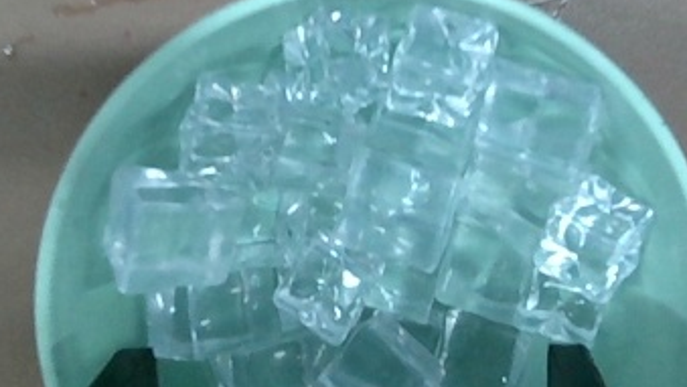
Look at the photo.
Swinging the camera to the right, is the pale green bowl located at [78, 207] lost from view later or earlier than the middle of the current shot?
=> Earlier
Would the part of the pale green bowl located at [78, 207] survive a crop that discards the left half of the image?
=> No
